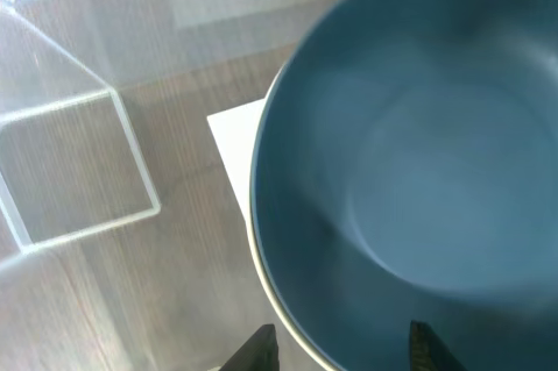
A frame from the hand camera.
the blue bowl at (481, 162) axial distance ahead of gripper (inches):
5.3
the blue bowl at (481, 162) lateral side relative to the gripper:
right
